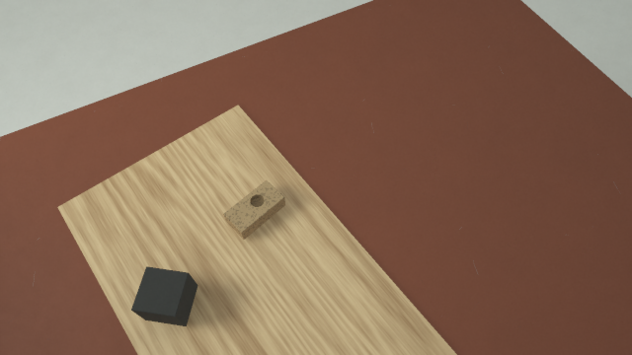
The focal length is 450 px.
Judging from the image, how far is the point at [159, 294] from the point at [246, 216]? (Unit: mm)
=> 133 millimetres
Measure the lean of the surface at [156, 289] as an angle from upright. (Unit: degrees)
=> 90 degrees
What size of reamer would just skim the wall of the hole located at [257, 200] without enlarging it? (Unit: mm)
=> 17 millimetres
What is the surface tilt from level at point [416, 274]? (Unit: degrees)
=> 0 degrees
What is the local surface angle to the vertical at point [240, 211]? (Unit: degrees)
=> 90 degrees
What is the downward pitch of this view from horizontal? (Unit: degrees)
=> 60 degrees
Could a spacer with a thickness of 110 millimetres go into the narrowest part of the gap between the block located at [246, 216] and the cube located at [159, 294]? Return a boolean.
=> false
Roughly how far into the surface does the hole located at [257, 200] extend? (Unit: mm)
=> 9 millimetres
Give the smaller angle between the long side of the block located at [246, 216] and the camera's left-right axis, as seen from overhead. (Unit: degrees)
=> 44 degrees
